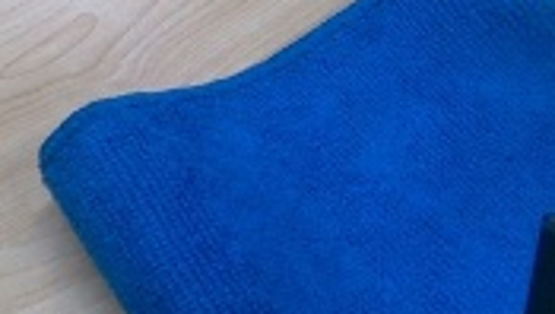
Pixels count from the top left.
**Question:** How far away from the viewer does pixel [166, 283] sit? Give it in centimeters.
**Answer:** Around 13.9cm.

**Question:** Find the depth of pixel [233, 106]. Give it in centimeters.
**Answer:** Around 18.1cm.

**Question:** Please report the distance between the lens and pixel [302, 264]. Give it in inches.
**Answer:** Around 6.2in.

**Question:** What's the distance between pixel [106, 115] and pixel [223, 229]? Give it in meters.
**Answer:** Around 0.036m.

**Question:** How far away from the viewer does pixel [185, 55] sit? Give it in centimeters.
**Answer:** Around 20.2cm.

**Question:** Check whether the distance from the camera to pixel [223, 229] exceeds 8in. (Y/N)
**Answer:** N.

